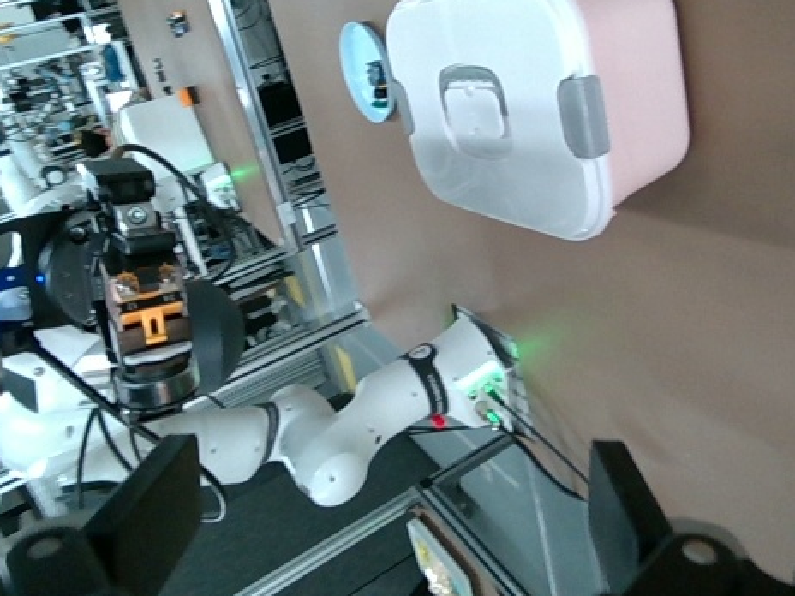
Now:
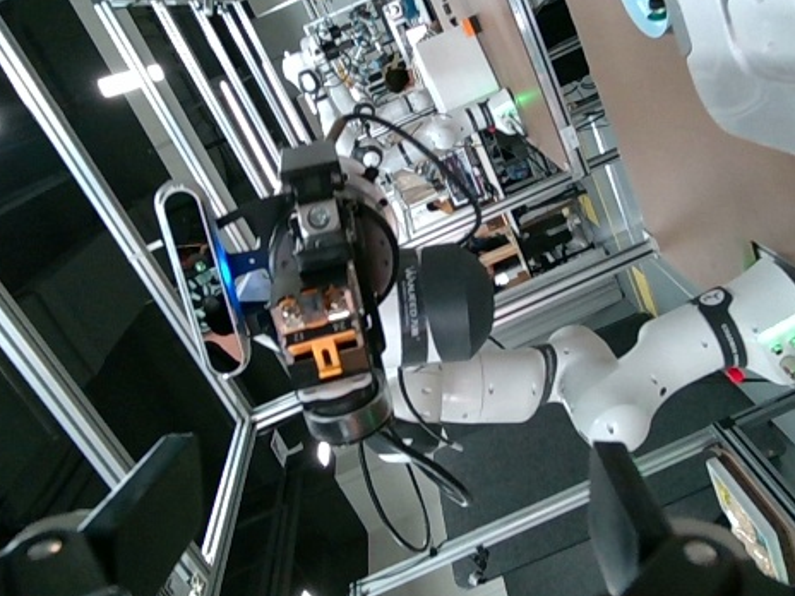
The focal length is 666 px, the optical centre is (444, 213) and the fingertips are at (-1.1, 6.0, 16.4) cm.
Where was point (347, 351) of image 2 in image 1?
[173, 321]
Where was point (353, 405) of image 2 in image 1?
[168, 372]
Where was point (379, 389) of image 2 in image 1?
[188, 362]
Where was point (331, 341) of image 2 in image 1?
[160, 312]
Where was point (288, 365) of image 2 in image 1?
[114, 334]
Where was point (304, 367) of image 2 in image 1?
[131, 336]
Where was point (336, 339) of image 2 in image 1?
[164, 310]
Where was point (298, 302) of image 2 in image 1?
[136, 275]
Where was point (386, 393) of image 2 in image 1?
[192, 370]
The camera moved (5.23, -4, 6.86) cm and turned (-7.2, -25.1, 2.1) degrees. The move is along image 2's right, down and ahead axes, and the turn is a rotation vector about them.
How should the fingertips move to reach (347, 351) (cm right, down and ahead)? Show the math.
Match in image 1: (173, 321)
Lens distortion: small
Corrected for the turn = (173, 321) rotated by (7.2, 25.1, -2.1) degrees = (482, 234)
Disparity in x = 482 − 347 = 135 px
Pixels from centre = 482 − 444 = 38 px
Depth = (focal length × move right − pixels from centre × move ahead) ÷ disparity = (666 × 5.23 − 38 × 6.86) ÷ 135 = (3483.18 − 260.68) ÷ 135 = 3222.5 ÷ 135 = 23.9 cm
Right of the camera = (x − centre x) × depth ÷ focal length = (347 − 444) × 23.9 ÷ 666 = -3.5 cm
Down from the camera = (y − centre y) × depth ÷ focal length = (351 − 213) × 23.9 ÷ 666 = 5.0 cm
Offset = (right, down, depth) − fingertips = (-3.5, 5.0, 23.9) − (-1.1, 6.0, 16.4) = (-2.4, -1.0, 7.5) cm
Is that point where the fingertips would close? no
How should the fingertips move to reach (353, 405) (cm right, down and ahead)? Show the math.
Match in image 1: (168, 372)
Lens distortion: small
Corrected for the turn = (168, 372) rotated by (7.2, 25.1, -2.1) degrees = (481, 280)
Disparity in x = 481 − 353 = 128 px
Pixels from centre = 481 − 444 = 37 px
Depth = (focal length × move right − pixels from centre × move ahead) ÷ disparity = (666 × 5.23 − 37 × 6.86) ÷ 128 = (3483.18 − 253.82) ÷ 128 = 3229.36 ÷ 128 = 25.2 cm
Right of the camera = (x − centre x) × depth ÷ focal length = (353 − 444) × 25.2 ÷ 666 = -3.4 cm
Down from the camera = (y − centre y) × depth ÷ focal length = (405 − 213) × 25.2 ÷ 666 = 7.3 cm
Offset = (right, down, depth) − fingertips = (-3.4, 7.3, 25.2) − (-1.1, 6.0, 16.4) = (-2.3, 1.3, 8.8) cm
Is that point where the fingertips would close? no
